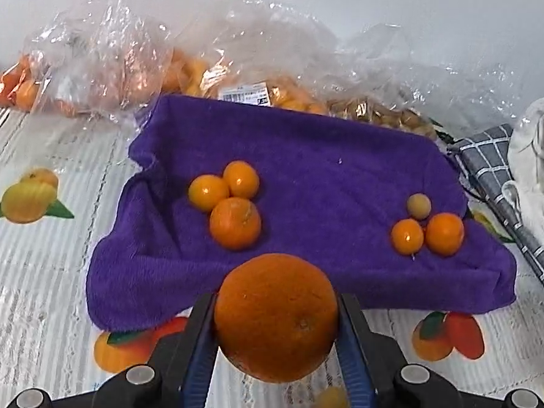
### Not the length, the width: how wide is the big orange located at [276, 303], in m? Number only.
0.036

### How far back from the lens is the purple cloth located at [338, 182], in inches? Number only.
15.4

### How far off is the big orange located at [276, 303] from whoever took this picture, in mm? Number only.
104

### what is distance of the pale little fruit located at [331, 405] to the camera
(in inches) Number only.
9.3

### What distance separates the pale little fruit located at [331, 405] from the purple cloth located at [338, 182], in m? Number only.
0.228

